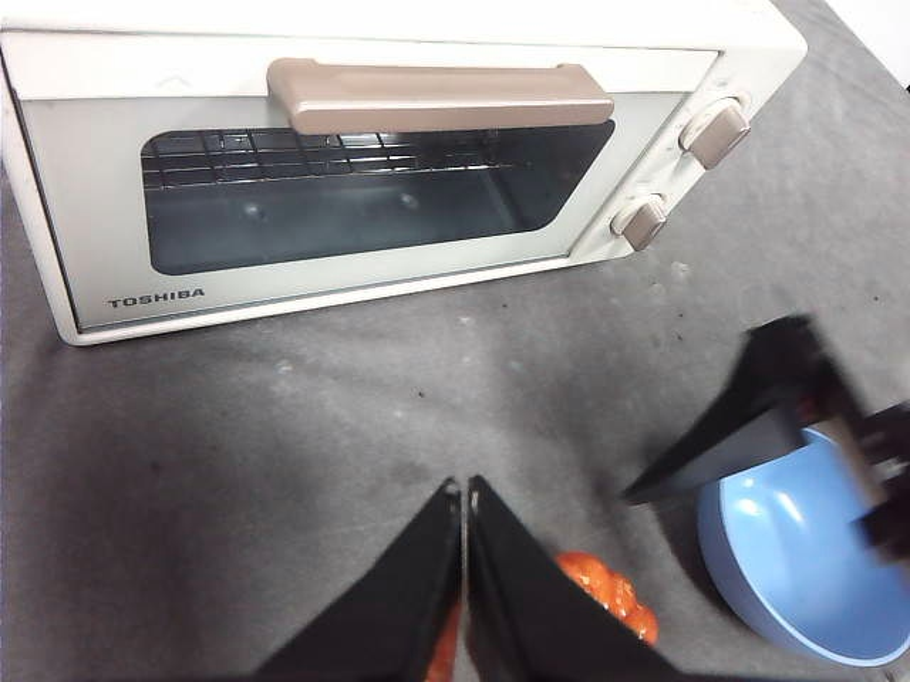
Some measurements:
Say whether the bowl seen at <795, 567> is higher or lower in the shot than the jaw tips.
lower
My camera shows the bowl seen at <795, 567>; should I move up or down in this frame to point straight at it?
down
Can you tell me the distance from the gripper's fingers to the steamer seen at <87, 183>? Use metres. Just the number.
0.196
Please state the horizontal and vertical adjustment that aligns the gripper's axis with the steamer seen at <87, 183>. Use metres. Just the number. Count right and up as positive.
[-0.137, 0.042]
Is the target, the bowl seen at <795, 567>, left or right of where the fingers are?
right
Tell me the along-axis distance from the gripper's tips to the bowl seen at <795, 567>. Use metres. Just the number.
0.228
